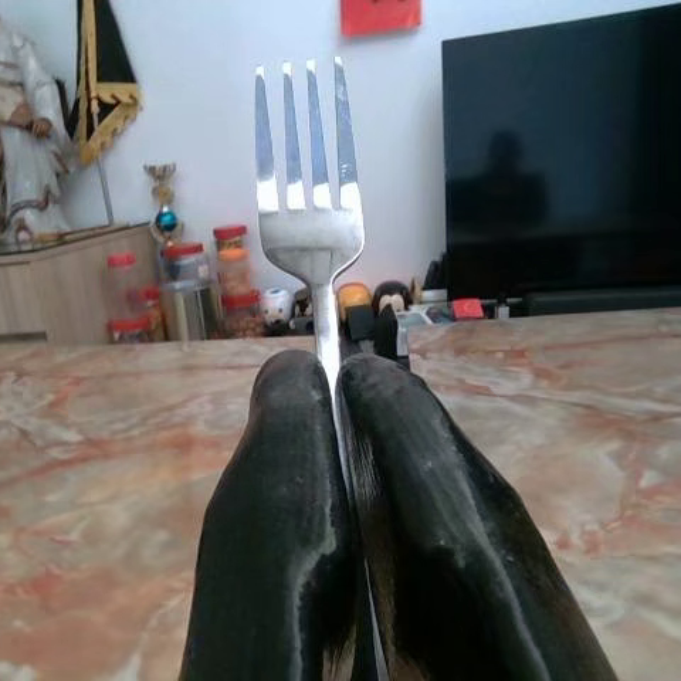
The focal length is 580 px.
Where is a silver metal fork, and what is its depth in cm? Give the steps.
Location: (315, 241)
Opposite edges: (262, 234), (362, 224)
Apparent size = √((362 − 262)² + (234 − 224)²) = 100 px
Actual size ≈ 2.2 cm
Depth = focal length × actual size / apparent size = 580 × 2.2 / 100 = 12.8 cm
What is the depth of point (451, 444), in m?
0.070
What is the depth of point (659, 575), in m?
0.348
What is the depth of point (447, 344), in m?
0.852
